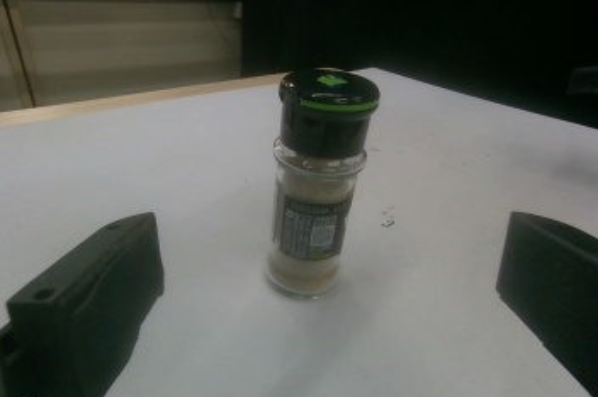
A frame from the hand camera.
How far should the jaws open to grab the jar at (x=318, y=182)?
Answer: 3.7 cm
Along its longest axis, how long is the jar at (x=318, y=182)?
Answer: 11.0 cm
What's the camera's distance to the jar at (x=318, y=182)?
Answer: 15.5 cm
